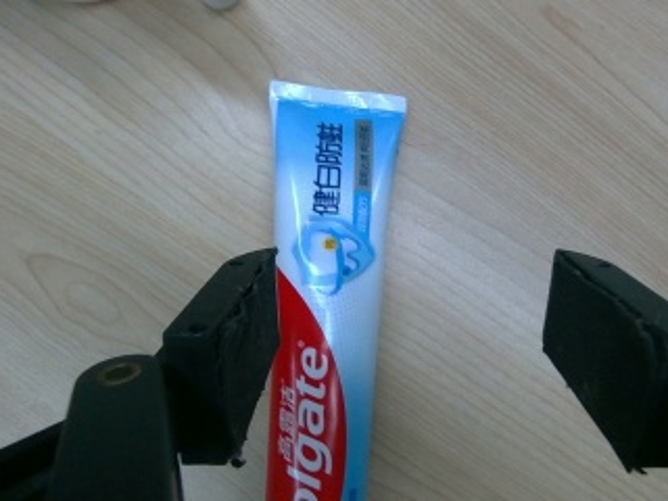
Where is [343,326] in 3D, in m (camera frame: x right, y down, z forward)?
(0.004, 0.028, 0.169)

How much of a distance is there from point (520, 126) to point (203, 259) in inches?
6.05

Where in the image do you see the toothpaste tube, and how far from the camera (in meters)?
[335,272], 0.172 meters

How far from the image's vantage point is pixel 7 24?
205 mm

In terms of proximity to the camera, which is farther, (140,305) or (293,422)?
(140,305)

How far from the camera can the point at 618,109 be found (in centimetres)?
20.2

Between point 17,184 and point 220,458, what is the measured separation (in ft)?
0.592

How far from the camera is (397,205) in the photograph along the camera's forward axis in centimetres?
20.0

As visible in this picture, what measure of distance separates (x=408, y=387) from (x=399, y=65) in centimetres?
14.4

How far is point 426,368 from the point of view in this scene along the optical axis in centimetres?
19.6

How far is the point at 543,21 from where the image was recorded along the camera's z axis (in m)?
0.205

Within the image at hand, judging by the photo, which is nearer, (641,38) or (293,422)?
(293,422)

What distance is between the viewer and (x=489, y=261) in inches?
7.80

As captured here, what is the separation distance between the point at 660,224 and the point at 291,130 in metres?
0.174

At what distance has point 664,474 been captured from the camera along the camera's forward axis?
0.193 m

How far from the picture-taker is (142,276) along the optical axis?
0.649ft

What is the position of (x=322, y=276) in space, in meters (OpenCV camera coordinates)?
(-0.004, 0.010, 0.171)
